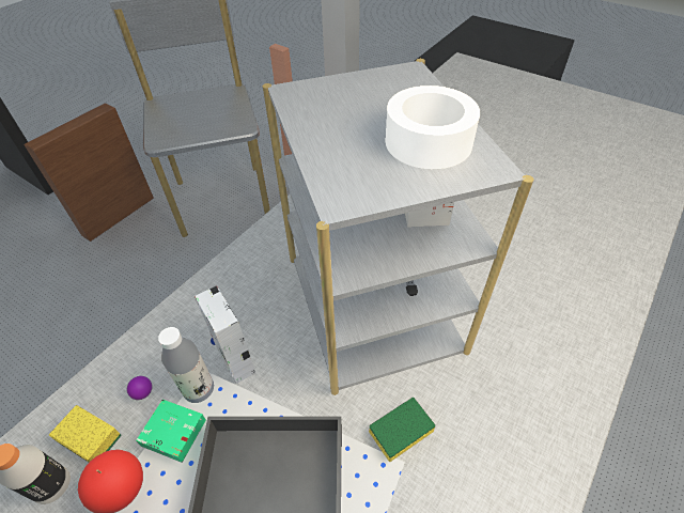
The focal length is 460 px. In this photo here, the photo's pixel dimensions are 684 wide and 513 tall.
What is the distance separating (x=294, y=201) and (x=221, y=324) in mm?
217

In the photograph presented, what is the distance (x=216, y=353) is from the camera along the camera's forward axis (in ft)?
2.806

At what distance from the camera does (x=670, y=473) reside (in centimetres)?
137.6

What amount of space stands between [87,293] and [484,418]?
1.690 m

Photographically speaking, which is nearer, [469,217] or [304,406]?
[469,217]

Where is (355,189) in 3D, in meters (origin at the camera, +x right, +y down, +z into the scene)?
(0.016, -0.078, 0.538)

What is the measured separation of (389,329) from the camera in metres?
0.716

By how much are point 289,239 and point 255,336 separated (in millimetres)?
203

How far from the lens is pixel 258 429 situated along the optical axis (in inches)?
29.41

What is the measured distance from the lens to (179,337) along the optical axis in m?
0.680

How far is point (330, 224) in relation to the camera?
0.503m

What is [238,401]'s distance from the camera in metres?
0.790

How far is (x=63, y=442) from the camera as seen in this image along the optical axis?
0.720 meters

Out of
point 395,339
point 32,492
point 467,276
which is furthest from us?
point 467,276

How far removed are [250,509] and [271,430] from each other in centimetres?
11.6

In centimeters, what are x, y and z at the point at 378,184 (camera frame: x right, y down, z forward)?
(4.4, -8.5, 54.3)

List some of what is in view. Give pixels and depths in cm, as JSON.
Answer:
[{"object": "sponge", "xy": [401, 429], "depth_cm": 72.7}, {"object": "ball", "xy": [139, 387], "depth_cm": 77.4}, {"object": "bottle", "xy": [185, 366], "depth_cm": 70.4}]

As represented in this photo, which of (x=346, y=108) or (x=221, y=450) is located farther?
(x=221, y=450)
